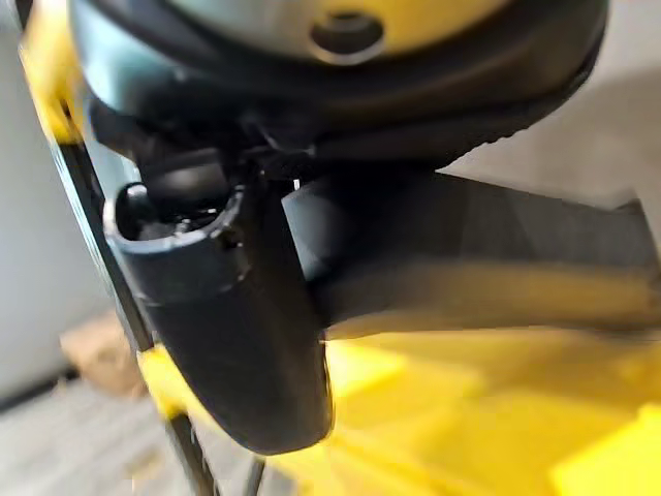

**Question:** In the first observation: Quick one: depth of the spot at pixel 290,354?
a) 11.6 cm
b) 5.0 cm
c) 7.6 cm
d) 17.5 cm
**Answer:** c

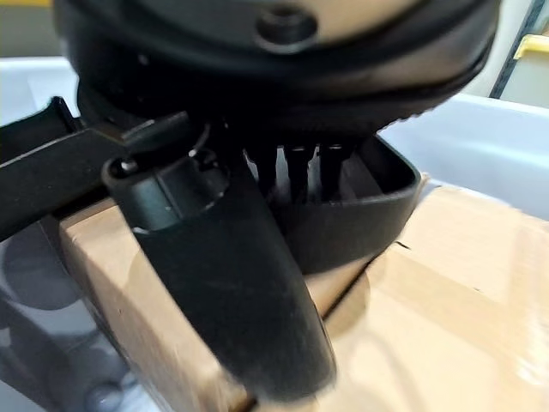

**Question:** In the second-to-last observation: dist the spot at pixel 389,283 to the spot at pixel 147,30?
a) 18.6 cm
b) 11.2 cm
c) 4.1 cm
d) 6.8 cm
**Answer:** d

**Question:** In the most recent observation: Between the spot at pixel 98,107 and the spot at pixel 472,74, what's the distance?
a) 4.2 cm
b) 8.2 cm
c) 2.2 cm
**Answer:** b

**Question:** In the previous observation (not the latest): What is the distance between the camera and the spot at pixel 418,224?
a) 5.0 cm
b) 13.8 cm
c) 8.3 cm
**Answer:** c

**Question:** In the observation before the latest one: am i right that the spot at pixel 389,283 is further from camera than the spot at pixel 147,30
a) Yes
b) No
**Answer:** a

